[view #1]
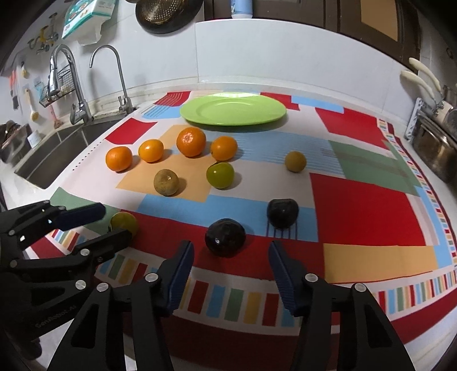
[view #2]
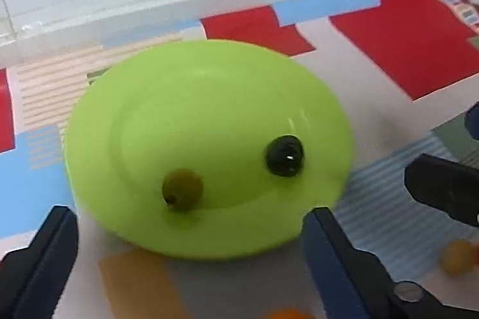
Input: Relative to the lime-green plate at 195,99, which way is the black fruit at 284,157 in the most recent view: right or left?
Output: right
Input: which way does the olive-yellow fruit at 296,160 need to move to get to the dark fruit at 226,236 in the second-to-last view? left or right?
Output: left
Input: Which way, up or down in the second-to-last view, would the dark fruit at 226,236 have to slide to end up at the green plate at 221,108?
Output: up
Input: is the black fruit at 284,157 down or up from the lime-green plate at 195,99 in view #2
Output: down
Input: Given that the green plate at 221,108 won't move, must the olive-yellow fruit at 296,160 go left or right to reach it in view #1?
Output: left
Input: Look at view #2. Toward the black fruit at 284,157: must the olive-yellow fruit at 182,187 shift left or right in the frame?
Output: right
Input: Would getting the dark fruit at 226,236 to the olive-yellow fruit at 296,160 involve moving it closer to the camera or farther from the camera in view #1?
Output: farther
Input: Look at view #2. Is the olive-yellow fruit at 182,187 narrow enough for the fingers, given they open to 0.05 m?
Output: yes
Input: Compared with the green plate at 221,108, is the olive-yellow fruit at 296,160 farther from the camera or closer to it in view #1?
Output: closer
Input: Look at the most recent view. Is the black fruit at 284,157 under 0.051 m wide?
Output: yes
